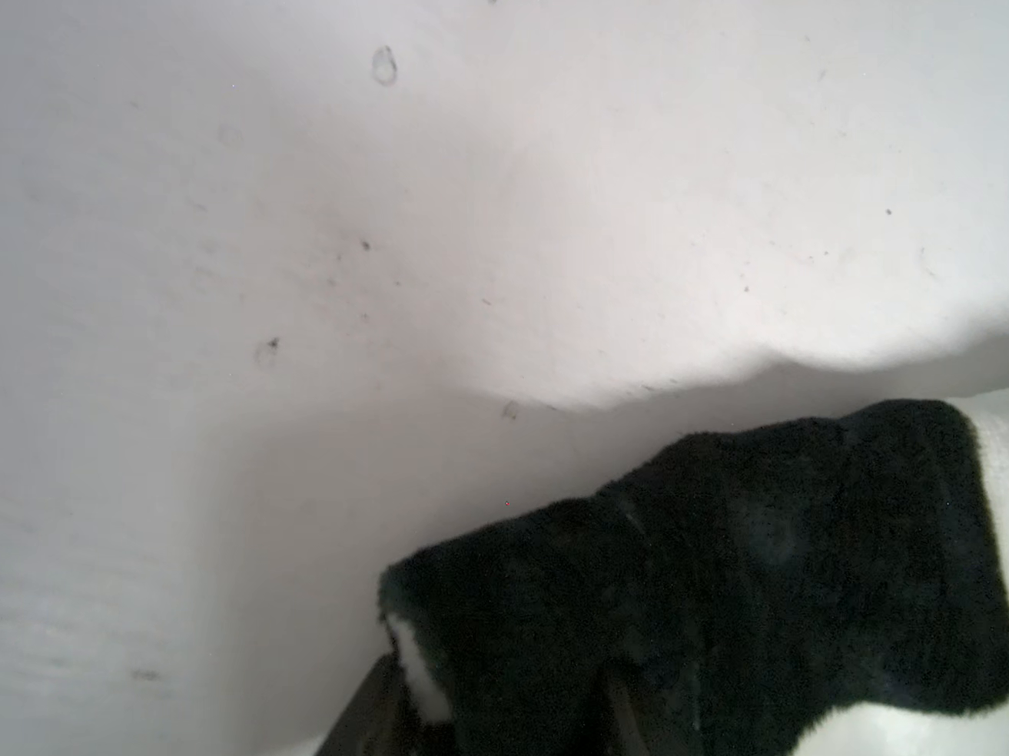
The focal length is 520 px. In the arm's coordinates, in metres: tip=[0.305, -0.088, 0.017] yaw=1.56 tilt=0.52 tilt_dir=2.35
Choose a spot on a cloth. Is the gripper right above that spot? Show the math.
Cloth: at (917, 601)
Where the gripper would land: (510, 676)
Error right in the image ~ 0.095 m
Error up in the image ~ 0.001 m
Image right, in the arm's axes = (cos(yaw), sin(yaw)) = (cos(1.56), sin(1.56)) = (0.011, 1.000)
Image up, in the arm's axes = (-sin(yaw), cos(yaw)) = (-1.000, 0.011)
Move = error right * image right + error up * image up = 0.095 * (0.011, 1.000) + 0.001 * (-1.000, 0.011) = (0.000, 0.095) m
Goal = tip + move = (0.305, -0.088) + (0.000, 0.095) = (0.305, 0.007) m
Length of the move = sqrt(0.000**2 + 0.095**2) = 0.095 m
Lined up (within 0.02 m)? 0.095 >= 0.02, so no
